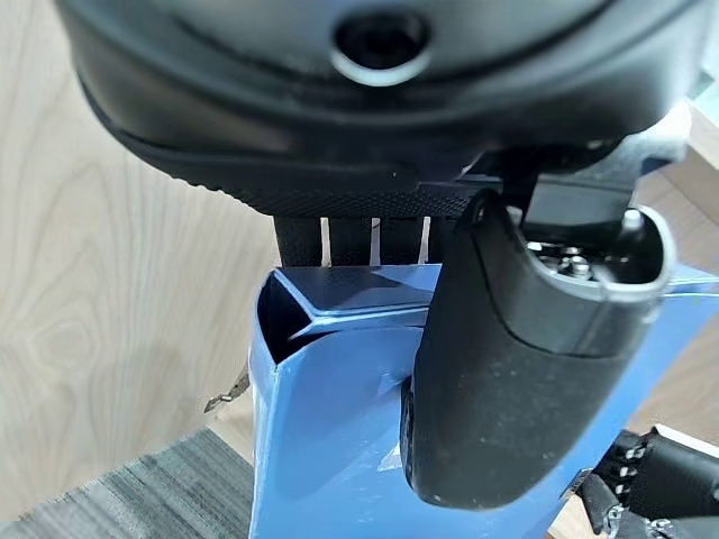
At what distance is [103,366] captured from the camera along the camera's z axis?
1.106 ft

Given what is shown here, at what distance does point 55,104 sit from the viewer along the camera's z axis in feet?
0.525

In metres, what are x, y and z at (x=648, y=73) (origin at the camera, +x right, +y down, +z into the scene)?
(0.038, -0.029, 0.046)

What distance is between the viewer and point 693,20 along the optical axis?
40mm

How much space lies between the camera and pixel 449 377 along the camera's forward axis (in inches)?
2.92

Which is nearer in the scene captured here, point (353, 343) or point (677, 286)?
point (353, 343)

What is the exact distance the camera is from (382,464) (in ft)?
0.415

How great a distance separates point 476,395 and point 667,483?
0.911ft

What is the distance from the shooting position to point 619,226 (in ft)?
0.197

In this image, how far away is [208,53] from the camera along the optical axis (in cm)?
4.6

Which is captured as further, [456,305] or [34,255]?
[34,255]

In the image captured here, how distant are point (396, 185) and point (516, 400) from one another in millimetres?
48

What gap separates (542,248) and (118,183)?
246mm

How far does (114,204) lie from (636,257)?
0.270m

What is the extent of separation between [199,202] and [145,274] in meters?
0.081

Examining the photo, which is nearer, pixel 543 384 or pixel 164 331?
pixel 543 384

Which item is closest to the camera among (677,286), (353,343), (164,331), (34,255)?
(353,343)

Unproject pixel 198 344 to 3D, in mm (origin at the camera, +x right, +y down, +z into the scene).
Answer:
(-223, 77, 426)

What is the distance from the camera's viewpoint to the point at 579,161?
5.6 cm

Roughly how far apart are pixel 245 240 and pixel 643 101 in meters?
0.328

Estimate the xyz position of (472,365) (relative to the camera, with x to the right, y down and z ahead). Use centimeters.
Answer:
(1.9, 1.7, 6.8)

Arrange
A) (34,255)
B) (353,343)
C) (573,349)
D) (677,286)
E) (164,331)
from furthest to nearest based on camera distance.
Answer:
(164,331) > (34,255) > (677,286) > (353,343) > (573,349)

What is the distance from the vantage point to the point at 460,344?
0.070 meters
